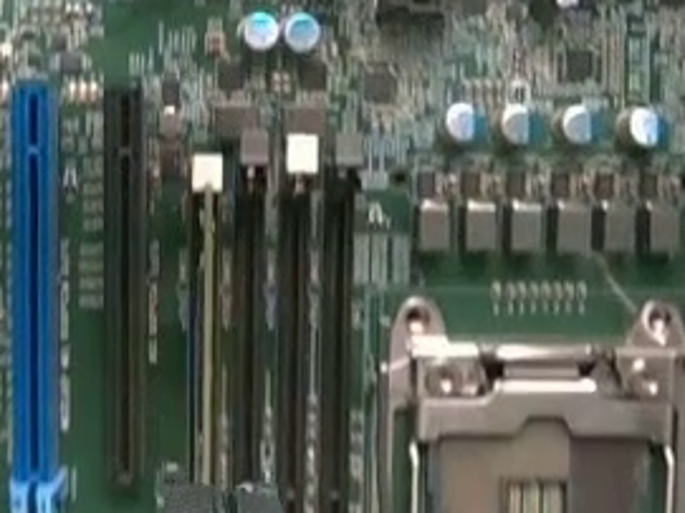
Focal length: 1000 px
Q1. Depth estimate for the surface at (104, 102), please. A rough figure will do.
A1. I'd say 9 in.

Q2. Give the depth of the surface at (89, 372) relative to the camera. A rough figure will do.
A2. Around 9 in.

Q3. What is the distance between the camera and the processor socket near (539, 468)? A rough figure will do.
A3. It's about 10 in away.

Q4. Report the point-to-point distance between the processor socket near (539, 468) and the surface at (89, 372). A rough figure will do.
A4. They're about 4 in apart.

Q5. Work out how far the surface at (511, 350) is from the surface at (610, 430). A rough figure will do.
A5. It's about 1 in.

